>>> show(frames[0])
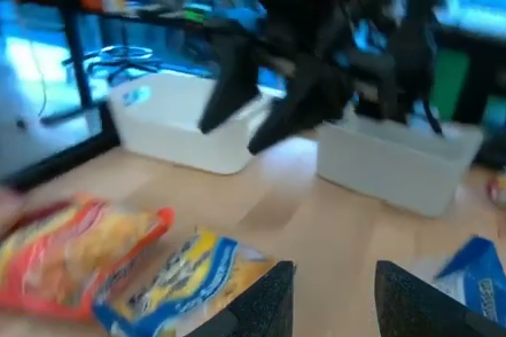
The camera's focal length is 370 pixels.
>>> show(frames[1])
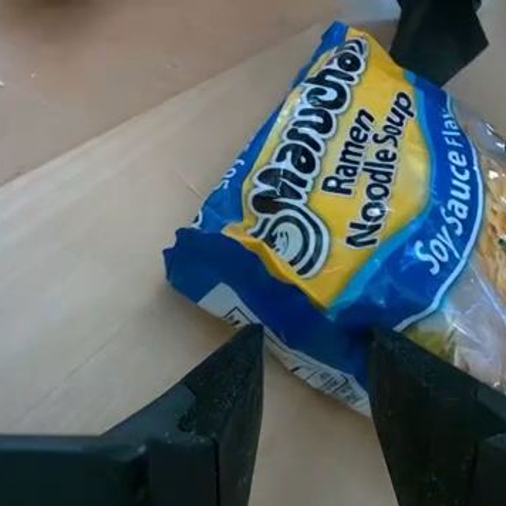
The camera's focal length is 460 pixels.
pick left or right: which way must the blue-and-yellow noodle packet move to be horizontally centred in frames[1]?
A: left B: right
A
